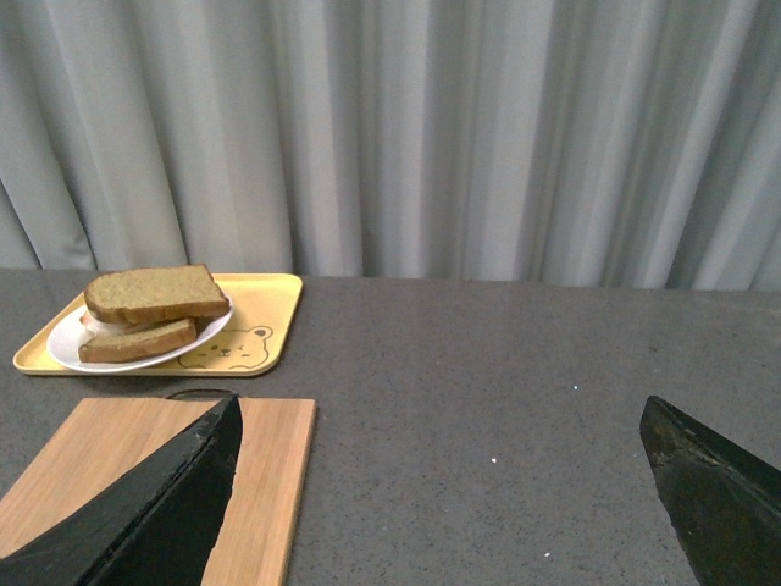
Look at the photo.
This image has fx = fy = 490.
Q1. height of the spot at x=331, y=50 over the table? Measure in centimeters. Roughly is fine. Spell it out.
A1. thirty-two centimetres

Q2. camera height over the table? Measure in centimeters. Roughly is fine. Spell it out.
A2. thirty-five centimetres

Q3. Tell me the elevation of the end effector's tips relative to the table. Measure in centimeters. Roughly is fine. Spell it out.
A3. twenty-eight centimetres

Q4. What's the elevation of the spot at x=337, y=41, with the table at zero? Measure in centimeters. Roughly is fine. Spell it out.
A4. thirty-three centimetres

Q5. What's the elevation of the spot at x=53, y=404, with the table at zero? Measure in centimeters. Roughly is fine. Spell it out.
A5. zero centimetres

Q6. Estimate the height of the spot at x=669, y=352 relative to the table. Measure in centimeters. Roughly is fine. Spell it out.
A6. zero centimetres

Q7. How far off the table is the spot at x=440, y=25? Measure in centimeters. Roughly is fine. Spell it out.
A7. thirty-five centimetres

